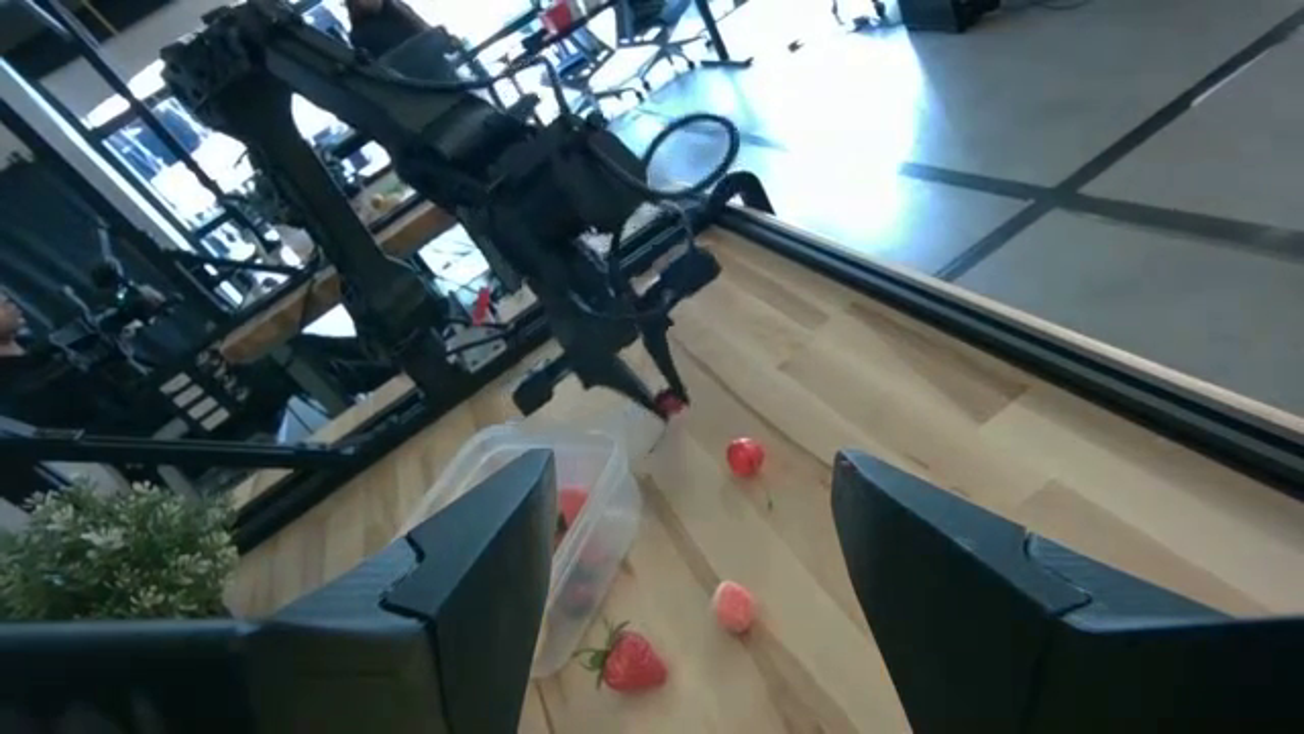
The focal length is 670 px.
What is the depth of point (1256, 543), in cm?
28.4
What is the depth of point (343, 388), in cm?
186.4
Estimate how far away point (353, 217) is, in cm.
63.3
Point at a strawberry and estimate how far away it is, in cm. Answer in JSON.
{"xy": [626, 663], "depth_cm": 36.7}
